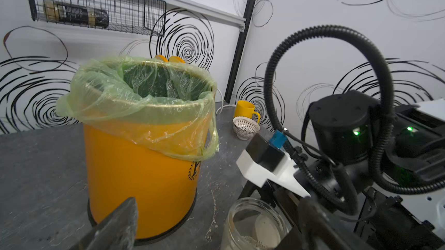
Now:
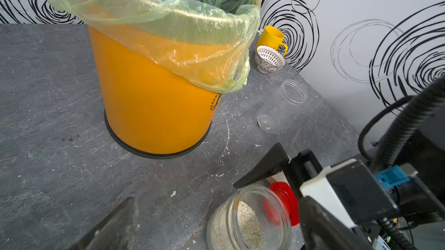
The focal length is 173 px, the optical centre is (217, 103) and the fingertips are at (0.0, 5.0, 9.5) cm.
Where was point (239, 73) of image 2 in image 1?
[209, 142]
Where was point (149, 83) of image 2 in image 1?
[130, 161]
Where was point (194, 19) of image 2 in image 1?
[161, 108]
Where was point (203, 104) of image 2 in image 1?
[180, 174]
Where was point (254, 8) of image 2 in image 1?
[208, 93]
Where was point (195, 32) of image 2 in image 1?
[163, 116]
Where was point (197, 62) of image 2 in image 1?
[167, 137]
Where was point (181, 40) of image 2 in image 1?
[153, 123]
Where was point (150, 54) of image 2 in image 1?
[130, 137]
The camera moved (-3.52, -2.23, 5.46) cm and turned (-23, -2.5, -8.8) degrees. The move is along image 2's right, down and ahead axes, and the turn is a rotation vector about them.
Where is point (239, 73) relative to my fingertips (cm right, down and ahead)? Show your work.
Same point in image 1: (209, 142)
Lens distortion: small
Without the rotation = (209, 142) rotated by (23, 2.5, 8.8) degrees = (216, 71)
Shift in x = 216 - 239 = -23 px
Pixels from centre = 216 - 217 = -1 px
Depth = (focal length · move right - pixels from centre · move ahead) / shift = (173 · (-3.52) - (-1) · 5.46) / (-23) = (-608.96 - (-5.46)) / (-23) = -603.5 / (-23) = 26.2 cm
Right of the camera ≈ 3.3 cm
Down from the camera ≈ -4.2 cm
From the fingertips = (right, down, depth) - fingertips = (3.3, -4.2, 26.2) - (0.0, 5.0, 9.5) = (3.3, -9.2, 16.7) cm
If I closed now, would that point be between the fingertips? no
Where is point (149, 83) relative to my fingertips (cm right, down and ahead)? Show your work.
Same point in image 1: (130, 161)
Lens distortion: small
Without the rotation = (130, 161) rotated by (23, 2.5, 8.8) degrees = (140, 77)
Shift in x = 140 - 149 = -9 px, too small to triangulate
Depth ≈ 20.5 cm
Right of the camera ≈ -8.0 cm
Down from the camera ≈ -2.2 cm
From the fingertips = (right, down, depth) - fingertips = (-8.0, -2.2, 20.5) - (0.0, 5.0, 9.5) = (-8.0, -7.2, 11.0) cm
If I closed now, would that point be between the fingertips? no
